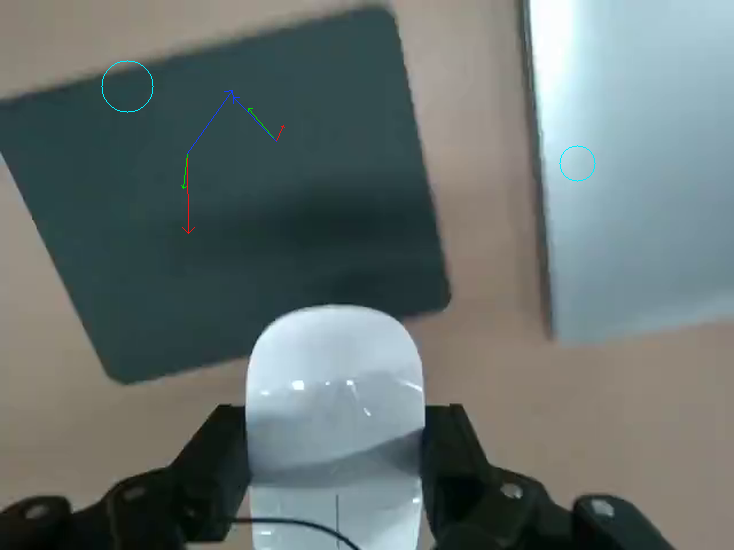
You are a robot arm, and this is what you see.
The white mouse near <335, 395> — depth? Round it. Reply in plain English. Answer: The white mouse near <335, 395> has a depth from the camera of 5 inches.
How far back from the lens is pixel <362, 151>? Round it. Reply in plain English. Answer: From where the picture was taken, pixel <362, 151> is about 9 inches away.
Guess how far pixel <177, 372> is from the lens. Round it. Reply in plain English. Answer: Looking through the camera, pixel <177, 372> is about 10 inches away.
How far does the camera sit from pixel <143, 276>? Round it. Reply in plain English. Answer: Pixel <143, 276> has a depth from the camera of 10 inches.
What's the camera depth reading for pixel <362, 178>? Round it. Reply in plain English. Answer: Pixel <362, 178> is at a depth of 9 inches.
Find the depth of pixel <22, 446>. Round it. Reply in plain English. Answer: Looking through the camera, pixel <22, 446> is about 11 inches away.
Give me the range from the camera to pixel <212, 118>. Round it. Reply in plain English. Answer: The estimated depth of pixel <212, 118> from the camera is 9 inches.
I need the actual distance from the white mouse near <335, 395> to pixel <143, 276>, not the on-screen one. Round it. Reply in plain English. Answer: The actual distance between the white mouse near <335, 395> and pixel <143, 276> is close to 7 inches.
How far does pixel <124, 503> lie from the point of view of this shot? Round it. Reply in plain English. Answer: Pixel <124, 503> appears at a camera distance of 4 inches.
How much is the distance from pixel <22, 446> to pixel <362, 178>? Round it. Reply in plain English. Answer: Measured in 3D, the distance from pixel <22, 446> to pixel <362, 178> is 11 inches.
